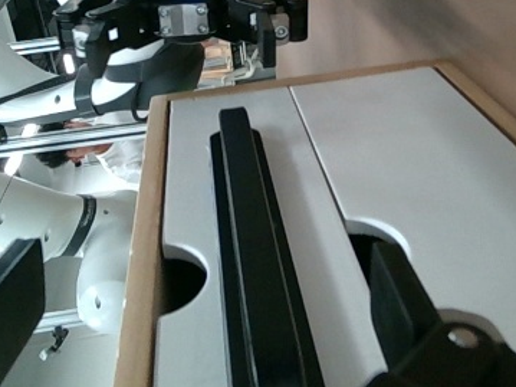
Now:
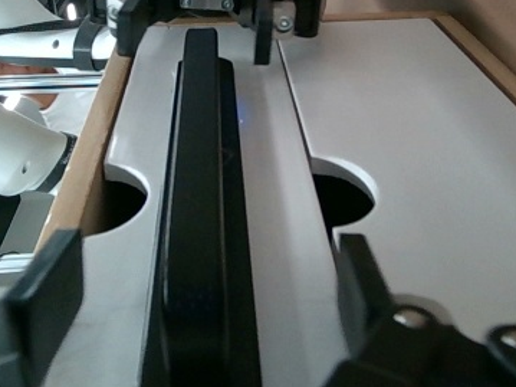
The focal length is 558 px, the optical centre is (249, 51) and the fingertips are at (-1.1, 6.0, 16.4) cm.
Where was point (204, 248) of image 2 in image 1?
[275, 322]
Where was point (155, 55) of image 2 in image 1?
[187, 130]
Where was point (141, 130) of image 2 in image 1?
[188, 205]
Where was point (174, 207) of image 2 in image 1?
[242, 286]
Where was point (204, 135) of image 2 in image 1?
[256, 212]
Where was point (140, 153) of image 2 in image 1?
[191, 229]
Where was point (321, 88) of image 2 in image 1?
[342, 149]
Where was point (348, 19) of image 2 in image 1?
[354, 75]
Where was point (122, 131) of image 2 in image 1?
[171, 209]
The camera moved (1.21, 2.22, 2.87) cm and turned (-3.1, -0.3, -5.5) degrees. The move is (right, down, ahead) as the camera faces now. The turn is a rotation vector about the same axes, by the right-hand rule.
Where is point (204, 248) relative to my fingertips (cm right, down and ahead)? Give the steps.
In image 1: (275, 322)
Lens distortion: small
With the camera's turn undone = (275, 322) rotated by (3.1, 0.3, 5.5) degrees = (253, 287)
Disparity in x = 253 − 204 = 49 px
Pixels from centre = 253 − 249 = 4 px
Depth = (focal length × move right − pixels from centre × move ahead) / disparity = (558 × 1.21 − 4 × 2.87) / 49 = (675.18 − 11.48) / 49 = 663.7 / 49 = 13.5 cm
Right of the camera = (x − centre x) × depth / focal length = (204 − 249) × 13.5 / 558 = -1.1 cm
Down from the camera = (y − centre y) × depth / focal length = (248 − 51) × 13.5 / 558 = 4.8 cm
From the fingertips = (right, down, depth) − fingertips = (-1.1, 4.8, 13.5) − (-1.1, 6.0, 16.4) = (0.0, -1.2, -2.9) cm
Between the fingers? maybe
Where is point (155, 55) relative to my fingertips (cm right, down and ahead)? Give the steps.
In image 1: (187, 130)
Lens distortion: small
With the camera's turn undone = (187, 130) rotated by (3.1, 0.3, 5.5) degrees = (185, 93)
Disparity in y = 93 − 55 = 38 px
Pixels from centre = 93 − 51 = 42 px
Depth = (focal length × move down − pixels from centre × move ahead) / disparity = (558 × 2.22 − 42 × 2.87) / 38 = (1238.76 − 120.54) / 38 = 1118.22 / 38 = 29.4 cm
Right of the camera = (x − centre x) × depth / focal length = (155 − 249) × 29.4 / 558 = -5.0 cm
Down from the camera = (y − centre y) × depth / focal length = (55 − 51) × 29.4 / 558 = 0.2 cm
From the fingertips = (right, down, depth) − fingertips = (-5.0, 0.2, 29.4) − (-1.1, 6.0, 16.4) = (-3.9, -5.8, 13.0) cm
Between the fingers? no
